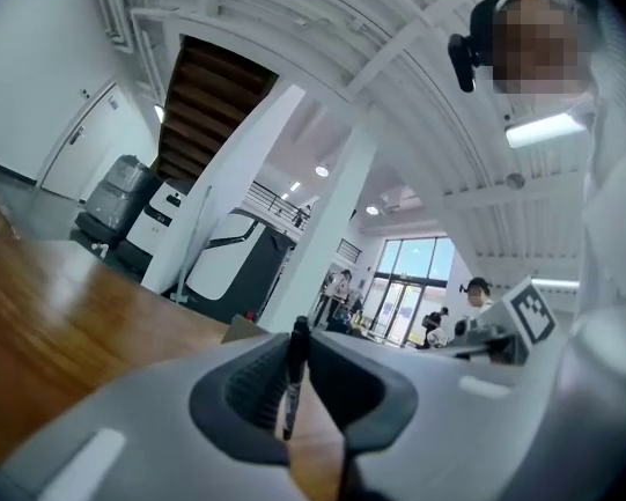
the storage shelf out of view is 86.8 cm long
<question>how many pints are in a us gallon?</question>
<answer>8 pints</answer>
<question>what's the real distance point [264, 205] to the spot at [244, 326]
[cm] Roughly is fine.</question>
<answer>659 cm</answer>
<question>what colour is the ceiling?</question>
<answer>white</answer>
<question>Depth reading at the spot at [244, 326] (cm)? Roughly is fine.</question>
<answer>25 cm</answer>
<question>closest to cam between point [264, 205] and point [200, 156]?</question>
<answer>point [200, 156]</answer>
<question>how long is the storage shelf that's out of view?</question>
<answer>86.8 cm</answer>
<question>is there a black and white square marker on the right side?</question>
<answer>yes, there is</answer>
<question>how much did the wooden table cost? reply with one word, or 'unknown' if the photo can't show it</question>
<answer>unknown</answer>
